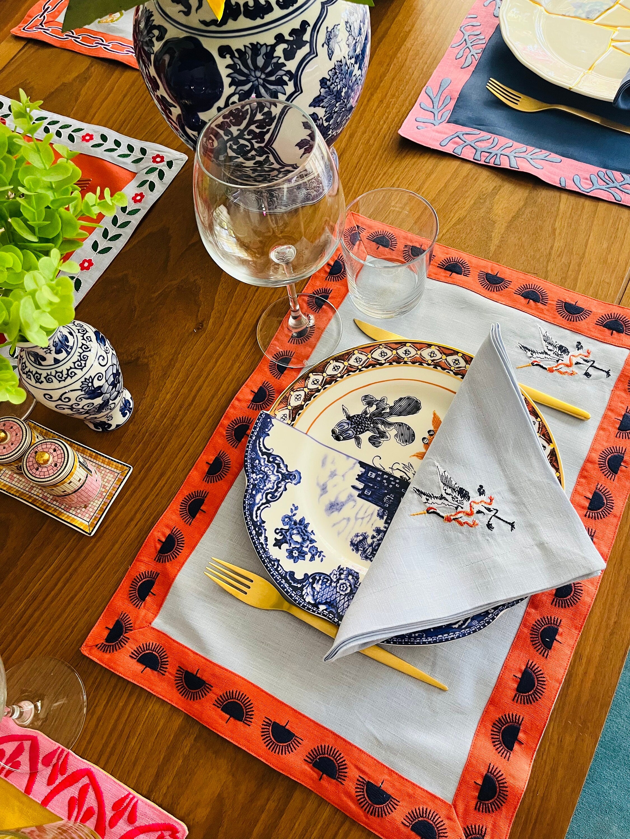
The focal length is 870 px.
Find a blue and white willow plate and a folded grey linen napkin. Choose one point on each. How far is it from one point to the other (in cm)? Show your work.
Blue and white willow plate: at (384, 439), depth ≈ 75.9 cm
Folded grey linen napkin: at (472, 520), depth ≈ 69.1 cm
Gap across the image ≈ 9.0 cm
Depth gap = 75.9 - 69.1 = 6.8 cm
Distance = √(gap across the image² + depth gap²) = √(9.0² + 6.8²) = 11.3 cm
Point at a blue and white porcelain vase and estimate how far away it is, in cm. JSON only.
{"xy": [77, 377], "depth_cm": 73.3}
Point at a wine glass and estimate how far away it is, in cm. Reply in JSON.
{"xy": [271, 217], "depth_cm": 67.1}
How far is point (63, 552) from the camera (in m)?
0.776
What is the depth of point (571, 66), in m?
0.900
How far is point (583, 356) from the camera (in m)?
0.797
